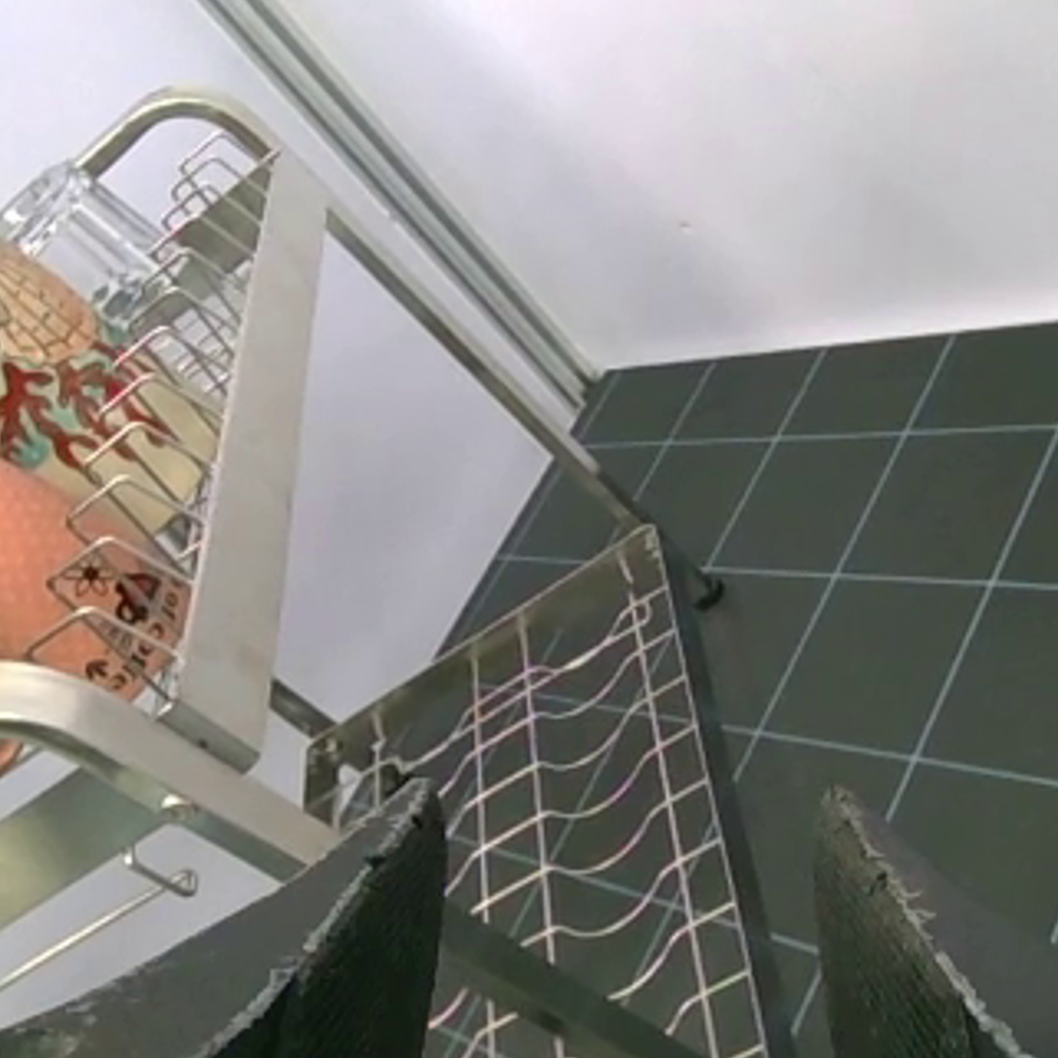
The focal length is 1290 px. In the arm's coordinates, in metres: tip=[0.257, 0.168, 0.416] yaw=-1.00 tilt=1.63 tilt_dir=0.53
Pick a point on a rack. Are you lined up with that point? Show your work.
Rack: pixel (268, 364)
Spot straight below the gripper: below the image
Error right in the image ~ -0.189 m
Error up in the image ~ 0.300 m
Image right, in the arm's axes = (cos(yaw), sin(yaw)) = (cos(-1.00), sin(-1.00)) = (0.540, -0.841)
Image up, in the arm's axes = (-sin(yaw), cos(yaw)) = (0.841, 0.540)
Move = error right * image right + error up * image up = -0.189 * (0.540, -0.841) + 0.300 * (0.841, 0.540) = (0.150, 0.321) m
Target = tip + move = (0.257, 0.168) + (0.150, 0.321) = (0.407, 0.489) m
Distance to move = sqrt(0.150**2 + 0.321**2) = 0.354 m
Lined up (within 0.02 m)? 0.354 >= 0.02, so no
